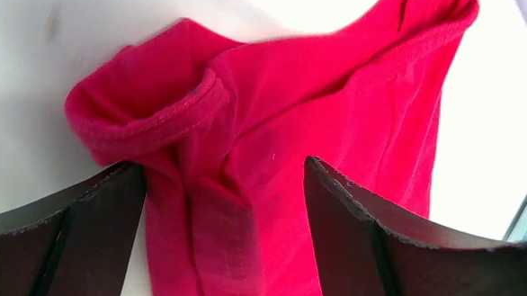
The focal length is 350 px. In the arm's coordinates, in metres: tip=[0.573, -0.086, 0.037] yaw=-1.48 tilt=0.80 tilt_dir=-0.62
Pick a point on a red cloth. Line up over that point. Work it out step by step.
Red cloth: pixel (222, 117)
Going straight down, the gripper lands at: (216, 156)
Gap right in the picture ≈ 0.004 m
Gap up in the picture ≈ 0.018 m
Picture right, in the arm's axes = (cos(yaw), sin(yaw)) = (cos(-1.48), sin(-1.48)) = (0.091, -0.996)
Picture up, in the arm's axes = (-sin(yaw), cos(yaw)) = (0.996, 0.091)
Move = gap right · picture right + gap up · picture up = 0.004 · (0.091, -0.996) + 0.018 · (0.996, 0.091) = (0.018, -0.002) m
Goal = tip + move = (0.573, -0.086) + (0.018, -0.002) = (0.591, -0.088) m
Length of the move = √(0.018² + (-0.002)²) = 0.018 m
Already lined up (within 0.02 m)? 0.018 < 0.02, so yes
